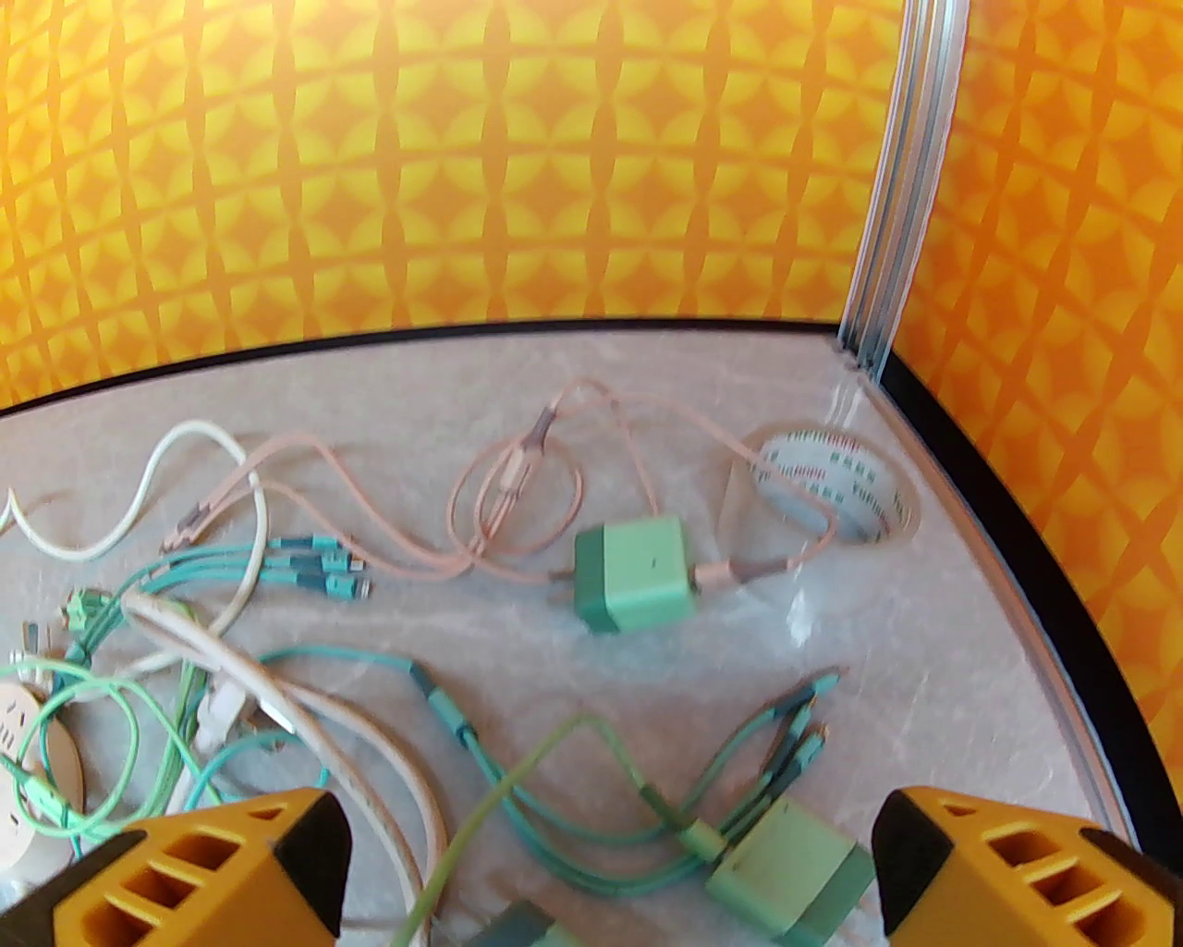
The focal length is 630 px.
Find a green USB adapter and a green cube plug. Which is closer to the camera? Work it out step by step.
Green USB adapter: pixel (523, 925), depth ≈ 14.8 cm
Green cube plug: pixel (630, 567), depth ≈ 24.1 cm
Compare the depths: 14.8 < 24.1
Answer: green USB adapter
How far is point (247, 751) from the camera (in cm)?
20.1
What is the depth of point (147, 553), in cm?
27.1
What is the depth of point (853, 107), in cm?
36.6
